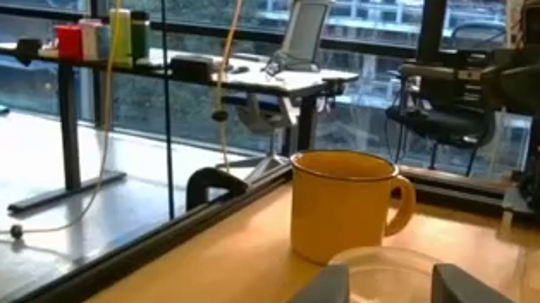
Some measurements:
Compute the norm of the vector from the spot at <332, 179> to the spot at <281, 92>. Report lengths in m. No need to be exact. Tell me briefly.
Roughly 1.5 metres.
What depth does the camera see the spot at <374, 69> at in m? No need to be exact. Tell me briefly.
Roughly 3.2 metres.
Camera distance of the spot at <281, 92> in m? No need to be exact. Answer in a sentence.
The spot at <281, 92> sits about 2.0 metres away.
